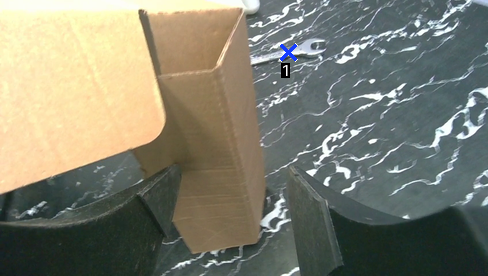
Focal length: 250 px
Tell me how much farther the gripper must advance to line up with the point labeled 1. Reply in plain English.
Looks like 263 millimetres.

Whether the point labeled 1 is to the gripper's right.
Yes

